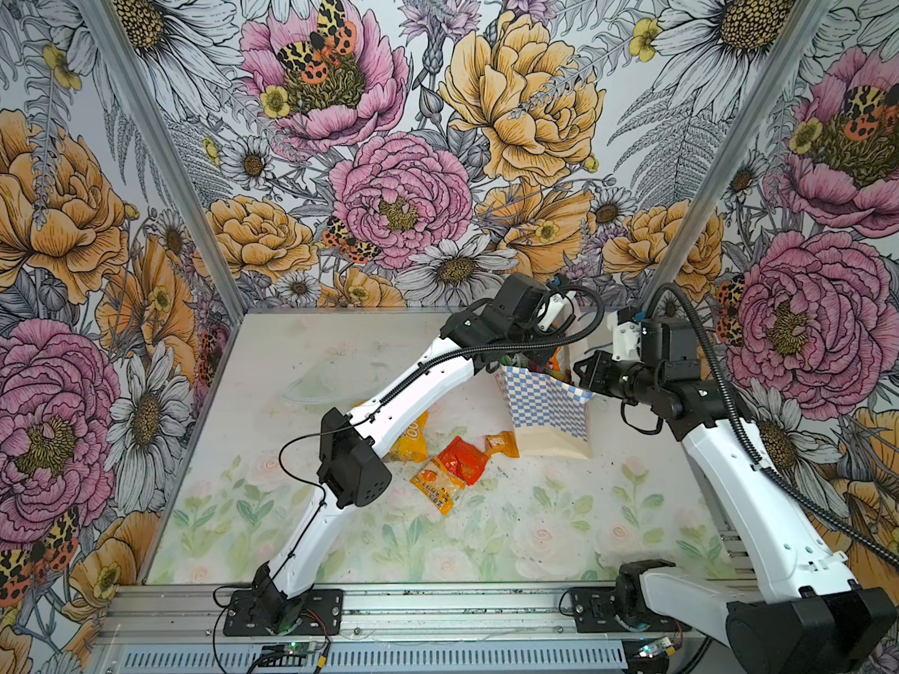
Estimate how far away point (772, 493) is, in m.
0.438
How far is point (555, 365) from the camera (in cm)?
82.5
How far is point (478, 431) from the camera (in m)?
0.990
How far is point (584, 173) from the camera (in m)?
0.962
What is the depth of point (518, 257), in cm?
114.0
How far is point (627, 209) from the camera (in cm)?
103.6
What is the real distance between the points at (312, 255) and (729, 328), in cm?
100.8
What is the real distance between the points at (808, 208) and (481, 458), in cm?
76.0
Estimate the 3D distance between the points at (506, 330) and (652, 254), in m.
0.744
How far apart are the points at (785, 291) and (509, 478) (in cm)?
64.0
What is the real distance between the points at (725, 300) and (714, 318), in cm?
5.2
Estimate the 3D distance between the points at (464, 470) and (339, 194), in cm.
68.7
